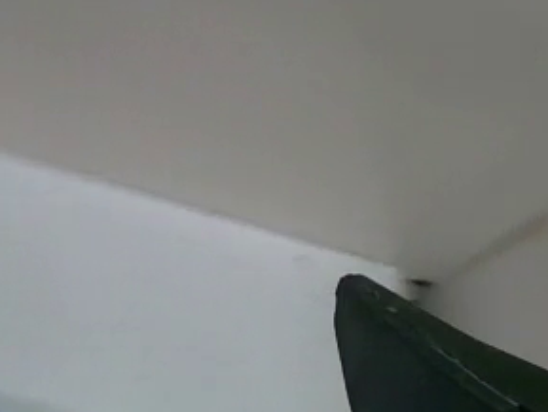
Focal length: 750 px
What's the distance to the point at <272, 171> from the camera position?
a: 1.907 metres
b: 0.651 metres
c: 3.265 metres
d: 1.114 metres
b
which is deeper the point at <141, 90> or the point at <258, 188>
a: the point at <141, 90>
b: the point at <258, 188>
b
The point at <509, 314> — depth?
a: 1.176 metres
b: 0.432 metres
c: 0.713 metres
c
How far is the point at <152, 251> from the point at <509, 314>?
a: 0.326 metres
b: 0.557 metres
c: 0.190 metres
a
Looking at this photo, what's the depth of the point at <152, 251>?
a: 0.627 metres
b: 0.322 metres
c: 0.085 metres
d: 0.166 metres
a
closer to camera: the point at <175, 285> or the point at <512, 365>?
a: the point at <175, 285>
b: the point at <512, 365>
b
